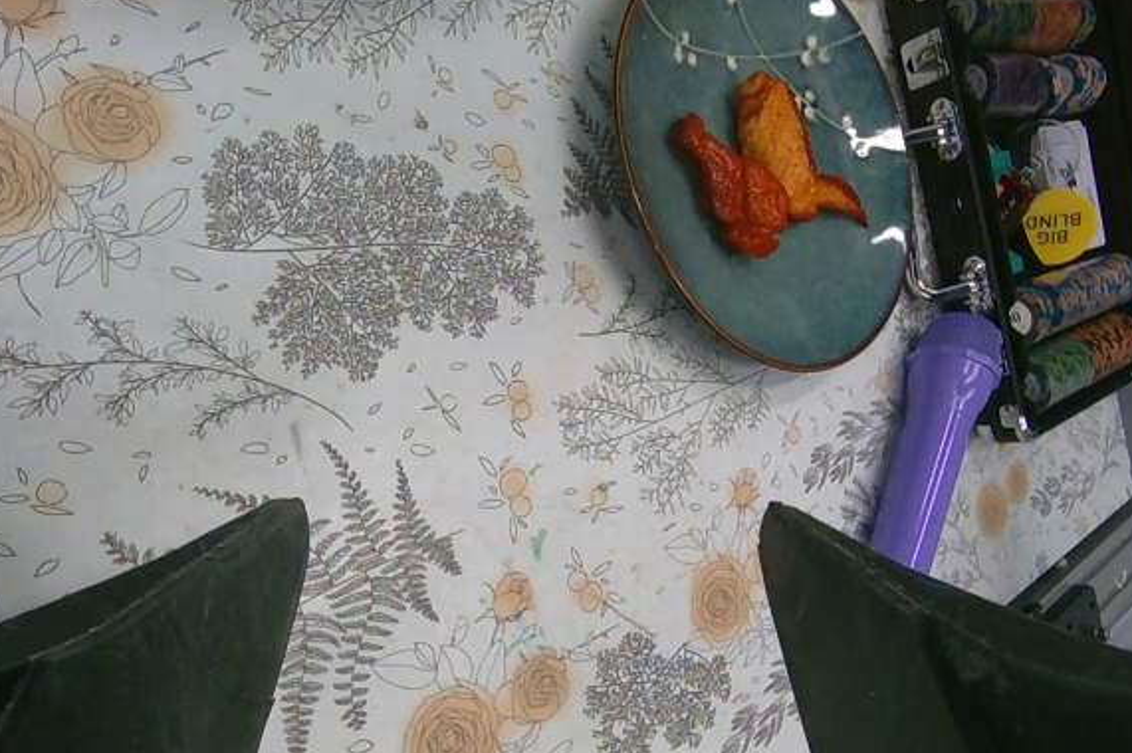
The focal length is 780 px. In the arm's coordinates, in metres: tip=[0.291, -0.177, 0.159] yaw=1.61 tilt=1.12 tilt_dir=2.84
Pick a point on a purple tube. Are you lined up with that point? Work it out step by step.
Purple tube: at (956, 365)
Going straight down, the gripper lands at: (303, 525)
Offset right in the image ≈ 0.345 m
Offset up in the image ≈ 0.092 m
Image right, in the arm's axes = (cos(yaw), sin(yaw)) = (cos(1.61), sin(1.61)) = (-0.039, 0.999)
Image up, in the arm's axes = (-sin(yaw), cos(yaw)) = (-0.999, -0.039)
Move = offset right × image right + offset up × image up = 0.345 × (-0.039, 0.999) + 0.092 × (-0.999, -0.039) = (-0.105, 0.341) m
Target = tip + move = (0.291, -0.177) + (-0.105, 0.341) = (0.186, 0.164) m
Distance to move = √((-0.105)² + 0.341²) = 0.357 m
Lined up (within 0.02 m)? 0.357 ≥ 0.02, so no
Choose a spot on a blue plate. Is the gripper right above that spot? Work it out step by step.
Blue plate: at (805, 306)
Going straight down, the gripper lands at: (303, 525)
Offset right in the image ≈ 0.244 m
Offset up in the image ≈ 0.114 m
Image right, in the arm's axes = (cos(yaw), sin(yaw)) = (cos(1.61), sin(1.61)) = (-0.039, 0.999)
Image up, in the arm's axes = (-sin(yaw), cos(yaw)) = (-0.999, -0.039)
Move = offset right × image right + offset up × image up = 0.244 × (-0.039, 0.999) + 0.114 × (-0.999, -0.039) = (-0.123, 0.239) m
Target = tip + move = (0.291, -0.177) + (-0.123, 0.239) = (0.168, 0.062) m
Distance to move = √((-0.123)² + 0.239²) = 0.269 m
Lined up (within 0.02 m)? 0.269 ≥ 0.02, so no
